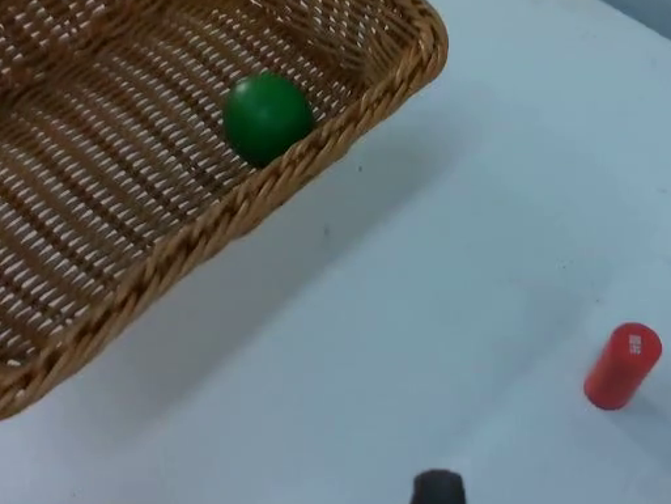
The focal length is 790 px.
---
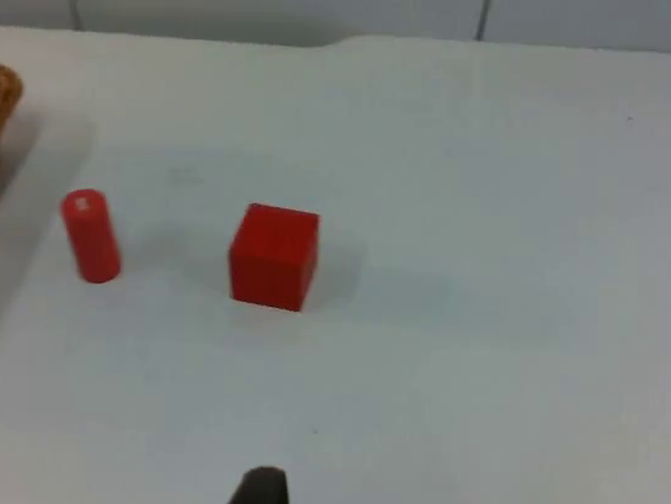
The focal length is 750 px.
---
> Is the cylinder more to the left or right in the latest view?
left
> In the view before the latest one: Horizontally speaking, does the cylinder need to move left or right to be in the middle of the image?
left
